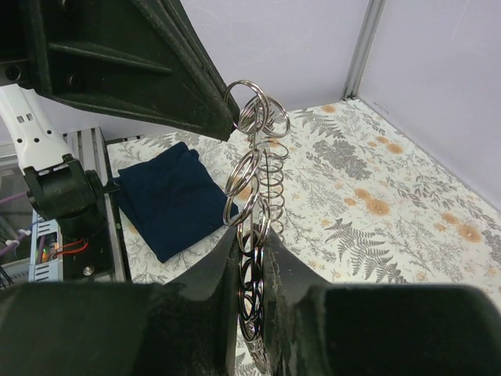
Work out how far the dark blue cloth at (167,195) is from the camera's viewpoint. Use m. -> 0.546 metres from the camera.
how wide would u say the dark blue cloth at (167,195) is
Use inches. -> I'd estimate 6.2 inches.
